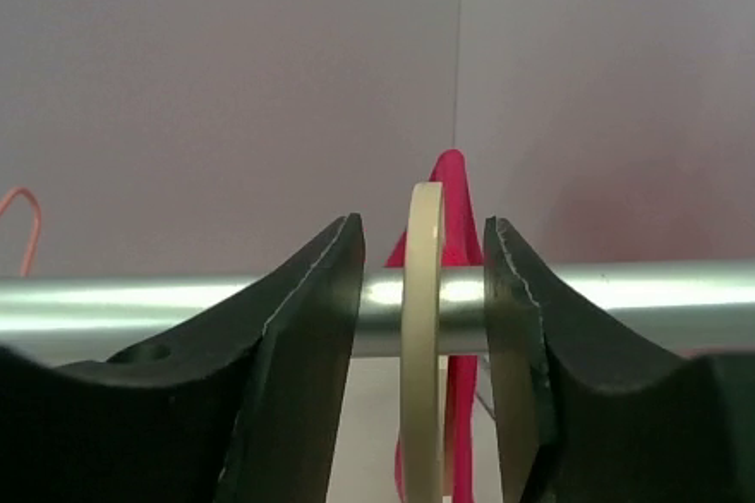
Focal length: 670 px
State the lateral offset of the rail at <690, 304> with respect to the gripper tips. (Unit: cm)
6.0 centimeters right.

